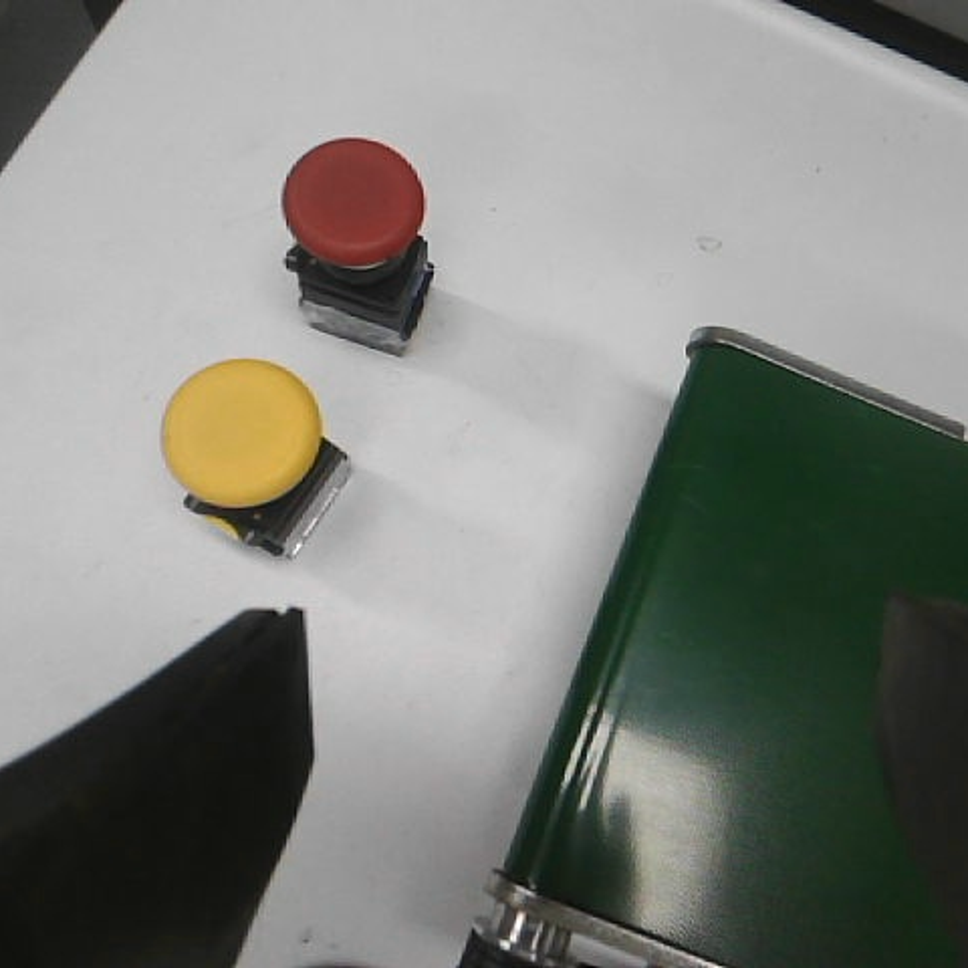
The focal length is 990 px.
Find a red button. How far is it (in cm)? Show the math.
Position in the image: (353, 196)
Opposite edges: (283, 203), (424, 203)
Size in the image = 424 − 283 = 141 px
Actual size ≈ 3.8 cm
Depth = focal length × actual size ÷ size in the image = 990 × 3.8 ÷ 141 = 26.7 cm
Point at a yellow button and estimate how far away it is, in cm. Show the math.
Position in the image: (240, 422)
Opposite edges: (162, 433), (321, 433)
Size in the image = 321 − 162 = 159 px
Actual size ≈ 3.8 cm
Depth = focal length × actual size ÷ size in the image = 990 × 3.8 ÷ 159 = 23.7 cm
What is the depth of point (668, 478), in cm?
27.3
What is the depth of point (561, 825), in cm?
24.0
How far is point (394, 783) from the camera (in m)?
0.30
